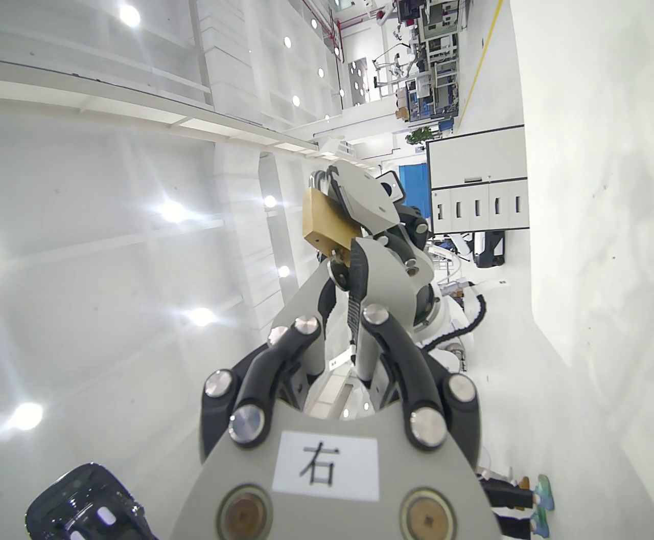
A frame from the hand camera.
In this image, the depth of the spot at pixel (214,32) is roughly 150.6 inches.
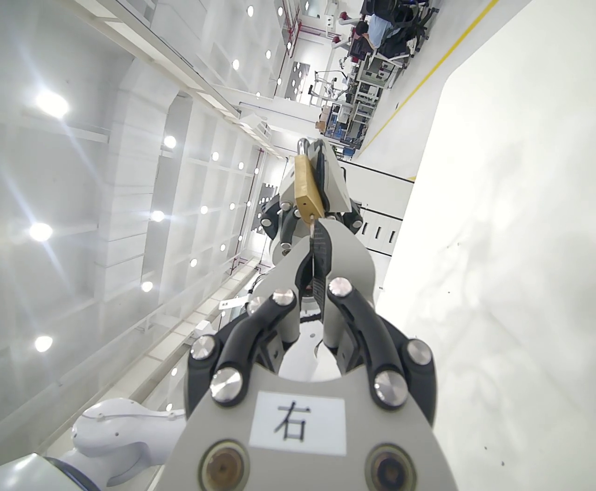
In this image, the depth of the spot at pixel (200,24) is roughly 150.5 inches.
